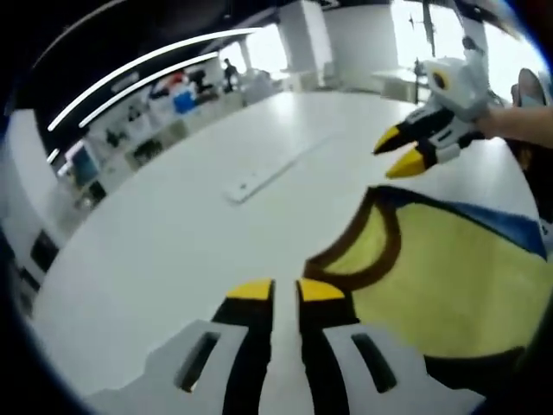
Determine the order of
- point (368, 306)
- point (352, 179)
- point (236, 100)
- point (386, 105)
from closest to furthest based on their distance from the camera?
point (368, 306), point (352, 179), point (386, 105), point (236, 100)

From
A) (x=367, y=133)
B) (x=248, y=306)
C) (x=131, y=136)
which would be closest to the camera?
(x=248, y=306)

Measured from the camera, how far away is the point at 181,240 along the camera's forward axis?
24.5 centimetres

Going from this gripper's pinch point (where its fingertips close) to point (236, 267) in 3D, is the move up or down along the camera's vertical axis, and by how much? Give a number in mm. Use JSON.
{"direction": "down", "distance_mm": 24}

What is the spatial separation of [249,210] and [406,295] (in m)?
0.227

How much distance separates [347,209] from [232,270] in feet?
0.526

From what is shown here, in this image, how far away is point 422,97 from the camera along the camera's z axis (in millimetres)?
1987

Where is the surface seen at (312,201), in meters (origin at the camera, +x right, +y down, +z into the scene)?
(0.040, -0.001, 0.250)

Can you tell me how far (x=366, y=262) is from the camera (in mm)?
164

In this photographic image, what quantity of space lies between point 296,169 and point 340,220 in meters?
0.137

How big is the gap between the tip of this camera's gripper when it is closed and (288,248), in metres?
0.080

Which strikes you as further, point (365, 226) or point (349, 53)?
point (349, 53)

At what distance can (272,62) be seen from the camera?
3.982m

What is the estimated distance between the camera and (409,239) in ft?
0.554

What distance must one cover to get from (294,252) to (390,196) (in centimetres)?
14.5

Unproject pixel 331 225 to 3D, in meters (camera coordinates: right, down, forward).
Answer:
(0.058, 0.027, 0.215)

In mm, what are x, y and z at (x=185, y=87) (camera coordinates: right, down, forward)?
(-3102, -3627, 4376)

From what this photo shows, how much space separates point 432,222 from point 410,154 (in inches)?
3.52

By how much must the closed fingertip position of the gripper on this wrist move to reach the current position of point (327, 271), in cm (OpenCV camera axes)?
(4.5, 1.6, 4.2)

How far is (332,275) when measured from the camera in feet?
0.530

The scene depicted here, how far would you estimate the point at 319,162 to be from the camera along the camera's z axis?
31.9 cm

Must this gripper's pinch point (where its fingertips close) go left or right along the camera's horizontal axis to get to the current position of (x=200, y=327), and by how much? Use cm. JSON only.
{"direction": "left", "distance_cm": 3.2}

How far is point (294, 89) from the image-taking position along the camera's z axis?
8.142ft

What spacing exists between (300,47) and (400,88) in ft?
9.594

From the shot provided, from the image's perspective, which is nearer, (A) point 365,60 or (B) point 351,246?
(B) point 351,246

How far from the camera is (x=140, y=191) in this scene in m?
0.419

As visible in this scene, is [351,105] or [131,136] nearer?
[351,105]
